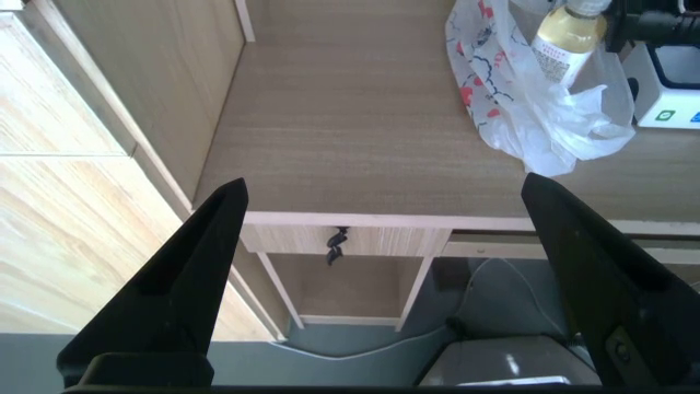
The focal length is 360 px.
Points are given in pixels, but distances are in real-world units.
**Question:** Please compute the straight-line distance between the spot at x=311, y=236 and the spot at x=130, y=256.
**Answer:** 26.3 cm

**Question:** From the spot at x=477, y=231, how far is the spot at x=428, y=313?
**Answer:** 62.1 cm

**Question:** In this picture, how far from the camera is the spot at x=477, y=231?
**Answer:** 52.2 cm

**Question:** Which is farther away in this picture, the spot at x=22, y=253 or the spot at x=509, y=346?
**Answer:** the spot at x=509, y=346

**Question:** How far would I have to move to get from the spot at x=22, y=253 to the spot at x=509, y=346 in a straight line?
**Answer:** 109.6 cm

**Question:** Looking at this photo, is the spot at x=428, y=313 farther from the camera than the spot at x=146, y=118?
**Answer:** yes

